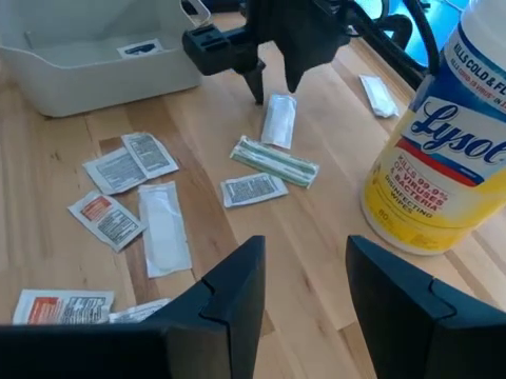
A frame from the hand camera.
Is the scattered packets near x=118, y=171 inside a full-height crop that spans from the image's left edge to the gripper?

yes

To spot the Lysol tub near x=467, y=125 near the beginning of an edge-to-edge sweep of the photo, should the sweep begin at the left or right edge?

right

